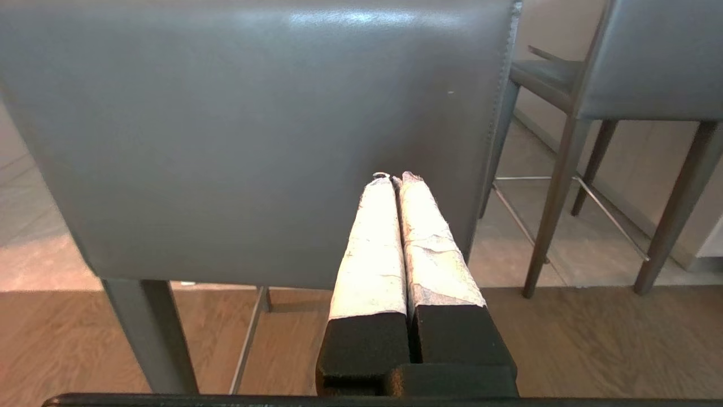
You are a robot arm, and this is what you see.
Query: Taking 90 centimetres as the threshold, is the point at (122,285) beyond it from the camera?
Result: no
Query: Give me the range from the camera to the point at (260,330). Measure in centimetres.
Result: 97.1 centimetres
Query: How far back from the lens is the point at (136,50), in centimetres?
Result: 23.7 centimetres
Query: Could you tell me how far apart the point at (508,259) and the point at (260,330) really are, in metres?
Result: 0.808 metres
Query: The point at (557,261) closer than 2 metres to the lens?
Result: yes
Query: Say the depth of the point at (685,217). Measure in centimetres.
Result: 94.8 centimetres
